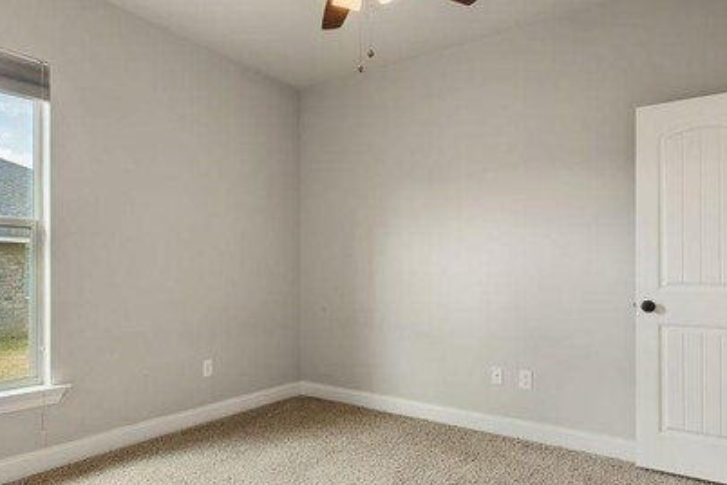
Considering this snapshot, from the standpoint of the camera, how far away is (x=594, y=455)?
125 inches

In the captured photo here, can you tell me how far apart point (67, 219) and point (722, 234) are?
348 cm

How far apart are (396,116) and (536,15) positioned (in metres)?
1.17

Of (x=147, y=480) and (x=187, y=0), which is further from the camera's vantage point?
(x=187, y=0)

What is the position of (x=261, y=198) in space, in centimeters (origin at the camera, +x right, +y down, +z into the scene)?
(-83, -35, 426)

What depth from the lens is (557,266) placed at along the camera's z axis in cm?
340

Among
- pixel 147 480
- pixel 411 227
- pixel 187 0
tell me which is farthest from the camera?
pixel 411 227

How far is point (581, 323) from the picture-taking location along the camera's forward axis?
3.30 m

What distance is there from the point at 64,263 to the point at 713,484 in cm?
361

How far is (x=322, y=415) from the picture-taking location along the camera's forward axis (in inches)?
154

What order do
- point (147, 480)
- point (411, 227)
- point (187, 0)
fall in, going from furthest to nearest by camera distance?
point (411, 227) > point (187, 0) > point (147, 480)

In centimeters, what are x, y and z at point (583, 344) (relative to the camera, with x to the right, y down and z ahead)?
(132, 62, 329)

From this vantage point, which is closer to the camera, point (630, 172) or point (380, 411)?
point (630, 172)

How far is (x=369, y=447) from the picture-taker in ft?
10.6

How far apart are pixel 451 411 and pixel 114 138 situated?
285cm

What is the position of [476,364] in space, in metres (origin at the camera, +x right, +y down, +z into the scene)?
(0.76, 0.84, 3.67)

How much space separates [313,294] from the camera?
4.53 m

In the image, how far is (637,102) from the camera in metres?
3.19

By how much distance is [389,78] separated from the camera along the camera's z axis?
4151 millimetres

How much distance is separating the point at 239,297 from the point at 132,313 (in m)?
0.92

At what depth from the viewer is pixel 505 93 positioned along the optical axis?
3.64m

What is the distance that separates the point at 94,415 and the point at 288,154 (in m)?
2.49
